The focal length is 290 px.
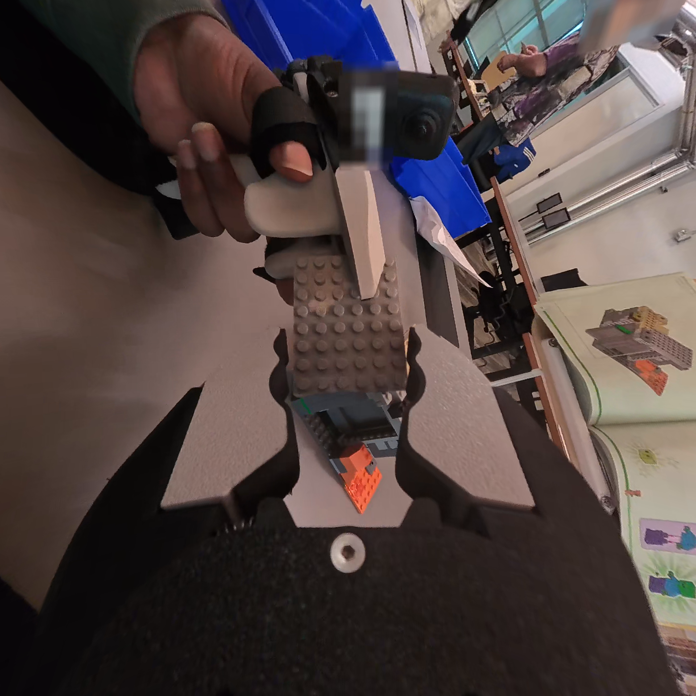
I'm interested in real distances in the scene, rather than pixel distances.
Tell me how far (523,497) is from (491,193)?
19.856 ft

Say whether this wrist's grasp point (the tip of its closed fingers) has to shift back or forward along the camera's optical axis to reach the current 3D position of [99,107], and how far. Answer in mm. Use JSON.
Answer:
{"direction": "forward", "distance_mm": 49}

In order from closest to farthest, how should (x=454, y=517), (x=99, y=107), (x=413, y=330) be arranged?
(x=454, y=517) → (x=413, y=330) → (x=99, y=107)

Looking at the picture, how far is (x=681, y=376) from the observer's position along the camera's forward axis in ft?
1.064

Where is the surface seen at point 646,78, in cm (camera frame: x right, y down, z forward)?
(387.7, -350.5, 379.2)

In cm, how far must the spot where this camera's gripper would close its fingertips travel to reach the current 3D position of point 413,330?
3.5

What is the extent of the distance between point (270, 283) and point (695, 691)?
605 millimetres

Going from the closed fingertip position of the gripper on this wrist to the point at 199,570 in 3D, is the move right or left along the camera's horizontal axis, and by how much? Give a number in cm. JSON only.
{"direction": "left", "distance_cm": 2.4}

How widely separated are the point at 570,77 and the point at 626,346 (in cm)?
239.9

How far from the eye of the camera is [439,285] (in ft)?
2.106

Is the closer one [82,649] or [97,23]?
[82,649]

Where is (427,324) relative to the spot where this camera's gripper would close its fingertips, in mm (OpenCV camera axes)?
(145, -34, 388)

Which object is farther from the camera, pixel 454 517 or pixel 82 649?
pixel 454 517

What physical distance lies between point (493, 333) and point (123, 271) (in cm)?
355.6

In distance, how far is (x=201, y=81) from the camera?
0.150 metres

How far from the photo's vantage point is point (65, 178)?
18.3cm

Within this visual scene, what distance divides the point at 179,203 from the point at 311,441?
0.208 m

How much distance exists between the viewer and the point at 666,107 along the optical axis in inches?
138.89

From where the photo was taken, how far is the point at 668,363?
1.095ft

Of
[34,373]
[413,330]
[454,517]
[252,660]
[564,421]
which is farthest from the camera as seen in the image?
[564,421]

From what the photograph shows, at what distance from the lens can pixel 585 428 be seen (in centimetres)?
34.3

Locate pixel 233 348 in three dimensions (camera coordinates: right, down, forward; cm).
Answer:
(-9.1, 0.1, 23.3)

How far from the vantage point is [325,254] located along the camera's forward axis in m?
0.156

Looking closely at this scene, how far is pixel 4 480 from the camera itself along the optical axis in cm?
13.1

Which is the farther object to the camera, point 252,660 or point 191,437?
point 191,437

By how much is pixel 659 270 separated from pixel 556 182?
5.994 ft

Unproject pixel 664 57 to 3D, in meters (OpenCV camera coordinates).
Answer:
(4.021, -3.698, 3.712)
